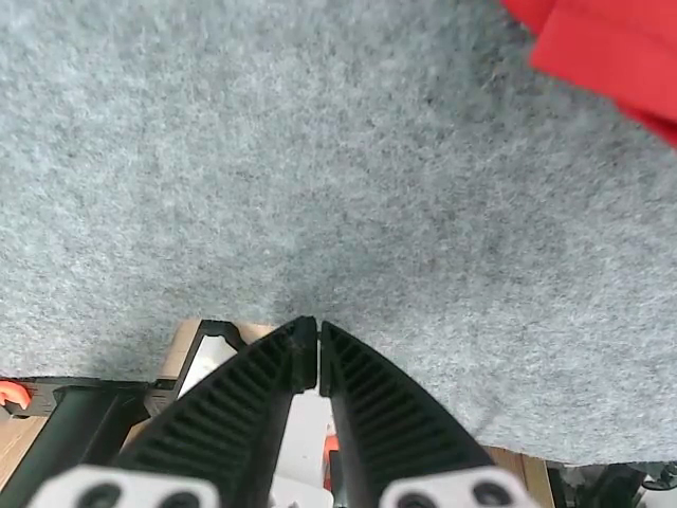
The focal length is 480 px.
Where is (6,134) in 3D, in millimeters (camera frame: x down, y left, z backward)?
(-44, 127, -176)

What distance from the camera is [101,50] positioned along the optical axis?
0.152 metres

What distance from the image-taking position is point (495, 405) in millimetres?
239

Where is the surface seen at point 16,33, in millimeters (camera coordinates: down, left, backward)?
(-71, 106, -151)

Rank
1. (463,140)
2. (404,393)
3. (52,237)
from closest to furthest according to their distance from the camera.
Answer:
(404,393) < (463,140) < (52,237)

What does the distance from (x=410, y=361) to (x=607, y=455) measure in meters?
0.124

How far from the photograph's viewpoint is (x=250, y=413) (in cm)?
9.7

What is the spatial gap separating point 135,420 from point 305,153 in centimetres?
20.9

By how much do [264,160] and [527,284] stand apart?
0.370 ft

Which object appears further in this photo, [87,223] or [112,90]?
[87,223]

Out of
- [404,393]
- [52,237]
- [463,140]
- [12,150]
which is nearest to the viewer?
[404,393]

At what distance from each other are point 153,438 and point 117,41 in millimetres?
124

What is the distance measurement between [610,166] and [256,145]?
0.118 meters

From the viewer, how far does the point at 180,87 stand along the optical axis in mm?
157

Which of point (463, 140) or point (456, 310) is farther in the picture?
point (456, 310)

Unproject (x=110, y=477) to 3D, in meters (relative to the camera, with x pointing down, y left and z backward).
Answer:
(0.033, 0.036, -0.072)

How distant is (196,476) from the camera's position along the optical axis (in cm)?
7.9

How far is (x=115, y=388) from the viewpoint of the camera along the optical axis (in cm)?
27.3

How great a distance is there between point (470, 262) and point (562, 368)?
0.075 meters

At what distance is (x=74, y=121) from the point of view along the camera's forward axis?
16.9 cm

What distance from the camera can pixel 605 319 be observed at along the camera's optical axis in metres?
0.197

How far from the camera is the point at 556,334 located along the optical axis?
8.08 inches

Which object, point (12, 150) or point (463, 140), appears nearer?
point (463, 140)
